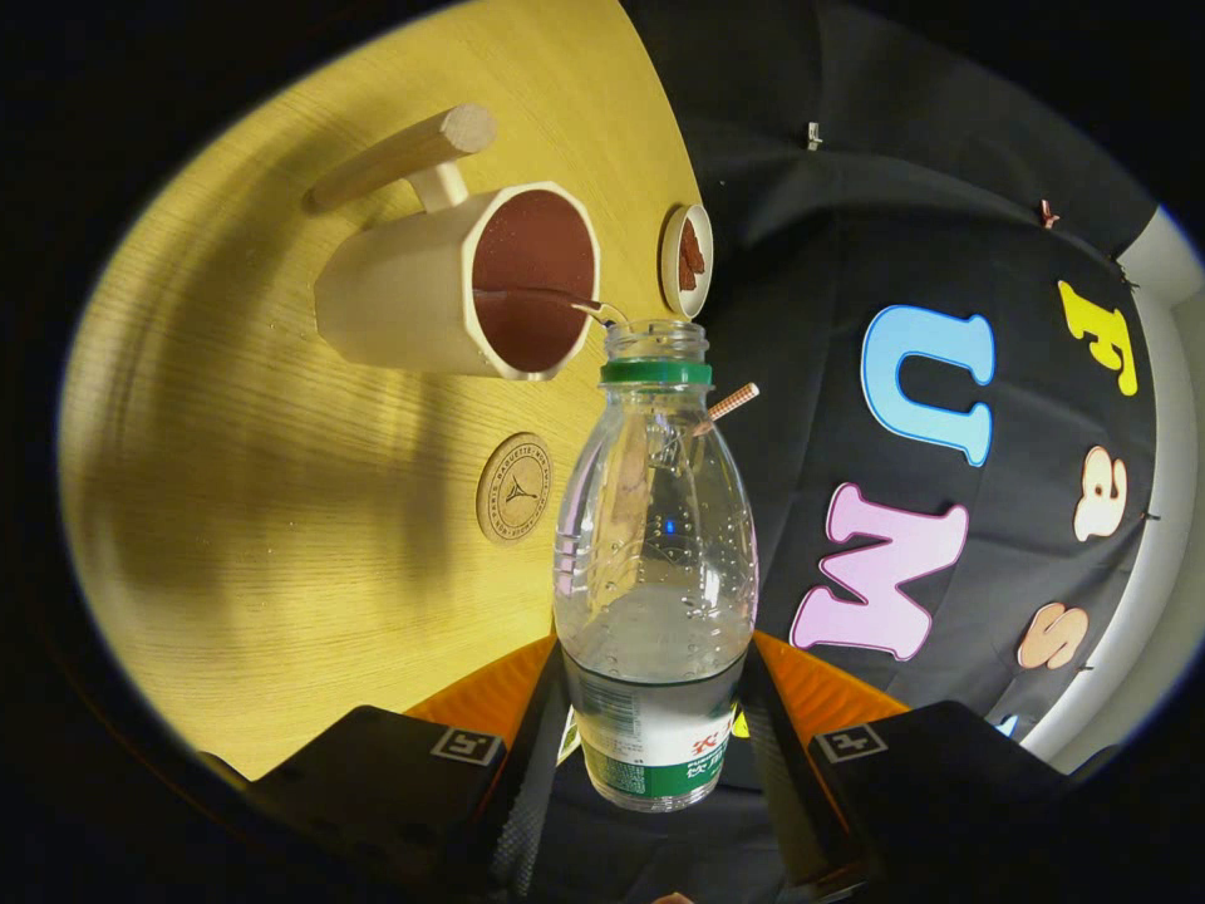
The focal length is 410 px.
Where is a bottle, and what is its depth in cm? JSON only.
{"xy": [655, 566], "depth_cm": 9.7}
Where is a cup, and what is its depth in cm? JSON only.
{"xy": [505, 240], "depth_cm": 13.9}
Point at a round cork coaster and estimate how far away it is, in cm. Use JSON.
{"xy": [516, 478], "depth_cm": 28.3}
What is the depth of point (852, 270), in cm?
67.2
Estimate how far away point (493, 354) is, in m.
0.108
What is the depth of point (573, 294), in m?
0.158
